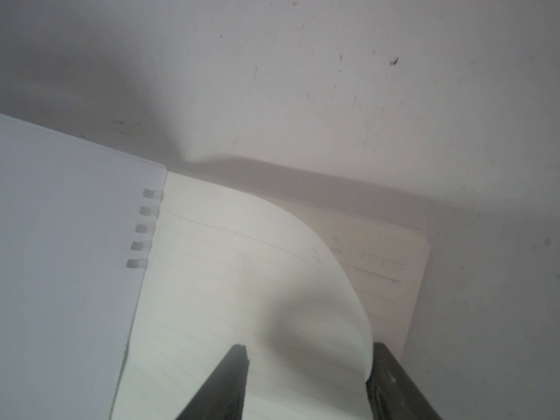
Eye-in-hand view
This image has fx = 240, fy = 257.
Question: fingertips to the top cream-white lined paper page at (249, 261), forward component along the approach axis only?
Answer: 3.1 centimetres.

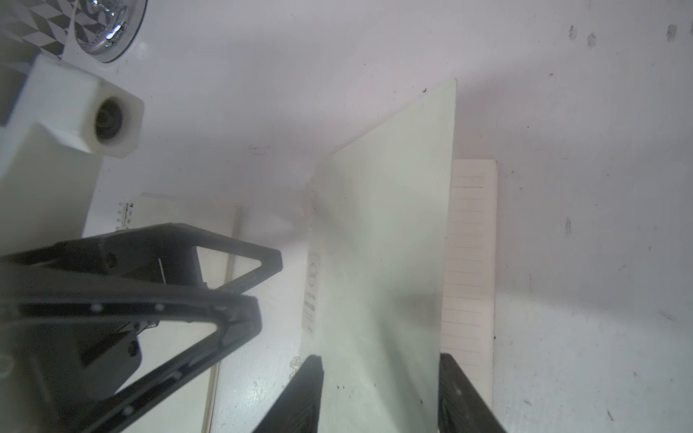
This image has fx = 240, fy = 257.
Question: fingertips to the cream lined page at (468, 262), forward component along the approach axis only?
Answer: 7.5 centimetres.

